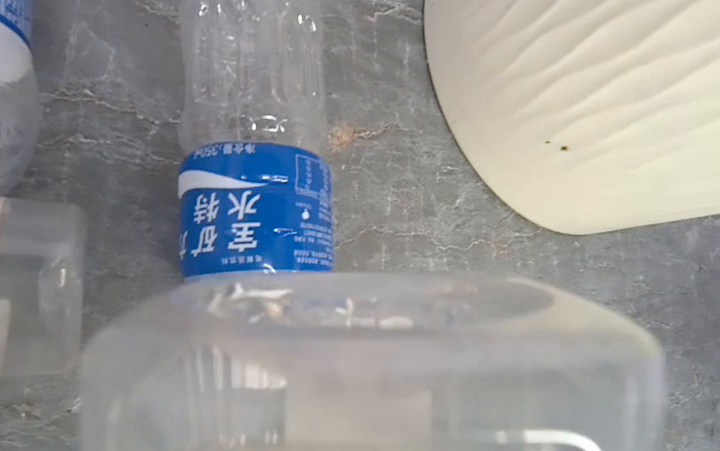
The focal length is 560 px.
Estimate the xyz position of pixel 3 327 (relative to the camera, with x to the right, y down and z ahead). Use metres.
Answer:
(-0.112, 0.030, 0.173)

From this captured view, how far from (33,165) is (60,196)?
0.62 inches

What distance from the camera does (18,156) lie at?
192 mm

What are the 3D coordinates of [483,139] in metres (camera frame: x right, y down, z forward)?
(0.070, -0.045, 0.321)

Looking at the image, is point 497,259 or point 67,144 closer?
point 67,144

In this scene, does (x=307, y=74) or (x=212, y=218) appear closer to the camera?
(x=212, y=218)

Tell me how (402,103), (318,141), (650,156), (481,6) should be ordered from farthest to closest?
(402,103) → (481,6) → (650,156) → (318,141)

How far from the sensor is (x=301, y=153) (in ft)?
0.728

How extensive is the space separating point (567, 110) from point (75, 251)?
219 millimetres

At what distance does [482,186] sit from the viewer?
0.345 m

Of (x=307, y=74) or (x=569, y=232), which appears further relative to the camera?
(x=569, y=232)

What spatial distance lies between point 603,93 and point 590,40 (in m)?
0.022

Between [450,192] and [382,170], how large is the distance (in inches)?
1.85

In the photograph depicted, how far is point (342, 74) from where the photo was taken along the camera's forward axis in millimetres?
314

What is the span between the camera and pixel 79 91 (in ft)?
0.812

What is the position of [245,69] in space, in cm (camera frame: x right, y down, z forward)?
(-4.5, -5.6, 22.2)

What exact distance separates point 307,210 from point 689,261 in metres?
0.347

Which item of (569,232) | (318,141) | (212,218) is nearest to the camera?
(212,218)

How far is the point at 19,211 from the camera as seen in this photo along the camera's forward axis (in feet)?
0.602

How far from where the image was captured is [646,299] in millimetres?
399

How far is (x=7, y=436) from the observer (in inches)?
8.25

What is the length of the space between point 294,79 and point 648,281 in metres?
0.306

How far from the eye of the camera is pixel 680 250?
0.428 metres
